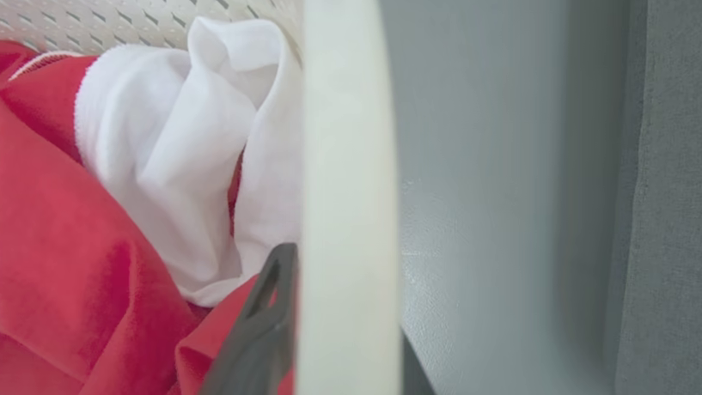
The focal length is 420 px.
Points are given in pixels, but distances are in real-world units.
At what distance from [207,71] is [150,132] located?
26 millimetres

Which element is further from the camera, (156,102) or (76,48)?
(76,48)

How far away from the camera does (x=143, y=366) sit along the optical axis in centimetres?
11.2

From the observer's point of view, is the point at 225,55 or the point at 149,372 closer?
the point at 149,372

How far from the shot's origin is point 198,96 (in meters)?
0.13

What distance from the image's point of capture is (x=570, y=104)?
0.25 metres

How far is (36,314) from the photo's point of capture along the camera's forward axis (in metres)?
0.12

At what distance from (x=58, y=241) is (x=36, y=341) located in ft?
0.10

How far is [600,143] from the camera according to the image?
0.24 metres

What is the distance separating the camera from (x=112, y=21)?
154 millimetres

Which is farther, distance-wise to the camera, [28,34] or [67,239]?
[28,34]

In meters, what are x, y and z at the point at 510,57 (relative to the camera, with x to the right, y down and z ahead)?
(0.089, -0.078, 0.247)

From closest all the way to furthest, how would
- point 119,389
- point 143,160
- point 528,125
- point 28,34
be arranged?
point 119,389
point 143,160
point 28,34
point 528,125

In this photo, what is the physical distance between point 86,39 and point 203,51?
65 mm

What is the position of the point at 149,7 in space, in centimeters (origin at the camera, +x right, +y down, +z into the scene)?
(-6.8, -6.4, 14.6)

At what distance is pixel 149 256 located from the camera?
0.381ft

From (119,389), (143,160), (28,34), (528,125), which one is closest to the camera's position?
(119,389)

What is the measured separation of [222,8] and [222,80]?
0.083 ft

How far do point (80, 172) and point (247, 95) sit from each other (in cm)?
5.5

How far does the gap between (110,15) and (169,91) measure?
0.05m

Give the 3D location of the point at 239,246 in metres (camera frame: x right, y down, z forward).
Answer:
(-0.039, 0.017, 0.144)

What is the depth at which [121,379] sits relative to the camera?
0.11 m

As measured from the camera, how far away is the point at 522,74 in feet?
0.81
